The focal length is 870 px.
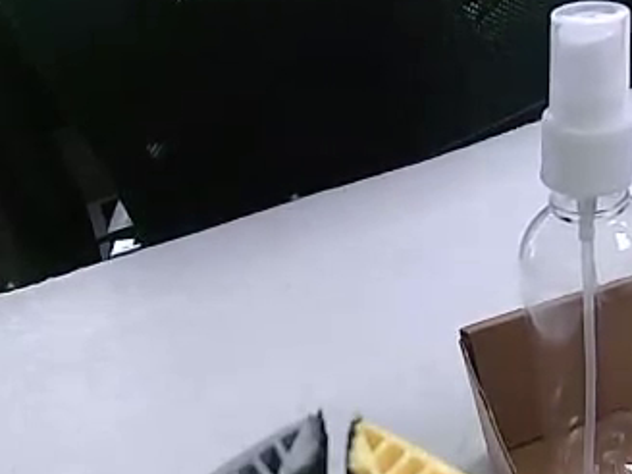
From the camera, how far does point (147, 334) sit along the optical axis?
1.368 feet

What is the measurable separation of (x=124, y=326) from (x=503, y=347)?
0.696 ft

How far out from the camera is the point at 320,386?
362 millimetres

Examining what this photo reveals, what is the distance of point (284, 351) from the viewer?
1.265 ft

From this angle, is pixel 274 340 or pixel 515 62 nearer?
pixel 274 340

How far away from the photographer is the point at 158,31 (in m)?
0.551

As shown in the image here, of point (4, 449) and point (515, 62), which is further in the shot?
point (515, 62)

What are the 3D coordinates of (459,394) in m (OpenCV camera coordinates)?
(0.056, 0.062, 0.341)

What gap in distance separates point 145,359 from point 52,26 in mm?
233

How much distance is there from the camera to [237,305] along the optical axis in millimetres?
418

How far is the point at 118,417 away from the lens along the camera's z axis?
37.6cm

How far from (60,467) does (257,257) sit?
13.8 centimetres

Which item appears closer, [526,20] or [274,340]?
[274,340]

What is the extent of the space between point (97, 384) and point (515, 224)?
0.680 ft

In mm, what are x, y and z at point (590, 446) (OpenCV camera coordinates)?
(83, 63, 261)

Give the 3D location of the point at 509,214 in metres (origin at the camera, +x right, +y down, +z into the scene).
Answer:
(0.095, -0.011, 0.426)

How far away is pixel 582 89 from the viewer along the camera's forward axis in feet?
0.612

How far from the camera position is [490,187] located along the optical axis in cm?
44.8

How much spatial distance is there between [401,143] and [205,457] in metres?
0.361

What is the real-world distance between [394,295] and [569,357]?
16.3 centimetres

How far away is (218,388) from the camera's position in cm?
37.6
